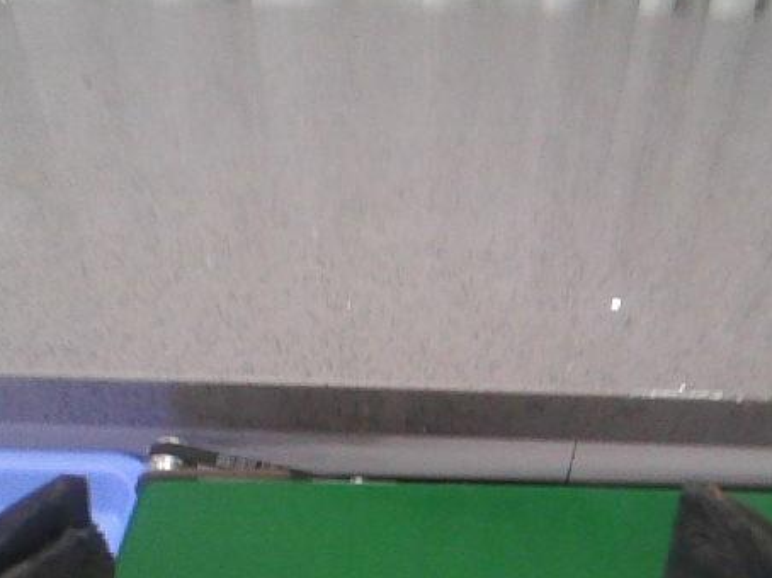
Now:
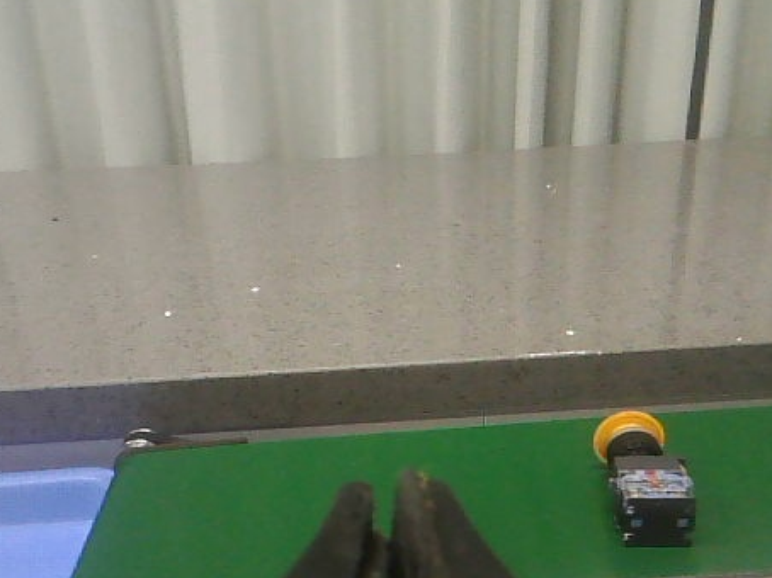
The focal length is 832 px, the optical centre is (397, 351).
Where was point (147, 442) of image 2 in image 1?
[174, 460]
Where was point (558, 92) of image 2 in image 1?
out of view
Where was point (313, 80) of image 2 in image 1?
out of view
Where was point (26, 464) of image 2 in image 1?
[39, 449]
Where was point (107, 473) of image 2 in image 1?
[131, 469]
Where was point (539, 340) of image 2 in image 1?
[663, 367]
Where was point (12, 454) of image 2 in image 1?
[23, 438]
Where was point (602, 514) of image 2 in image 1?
out of view
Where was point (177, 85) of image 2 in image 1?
out of view
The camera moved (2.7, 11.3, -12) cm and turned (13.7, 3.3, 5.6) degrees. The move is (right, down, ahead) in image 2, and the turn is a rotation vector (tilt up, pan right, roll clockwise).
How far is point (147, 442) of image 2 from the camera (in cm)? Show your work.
Same point in image 1: (174, 460)
Lens distortion: small
With the camera's turn undone = (174, 460) rotated by (-13.7, -3.3, -5.6) degrees = (128, 703)
Disparity in y = 703 - 442 = 261 px
Pixels from centre = 703 - 351 = 352 px
Depth = (focal length * move down - pixels from centre * move ahead) / disparity = (832 * 11.3 - 352 * (-12)) / 261 = (9401.6 - (-4224)) / 261 = 13625.6 / 261 = 52.2 cm
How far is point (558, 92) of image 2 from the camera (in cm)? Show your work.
Same point in image 1: out of view, so can't triangulate
Depth by eye ≈ 115.5 cm
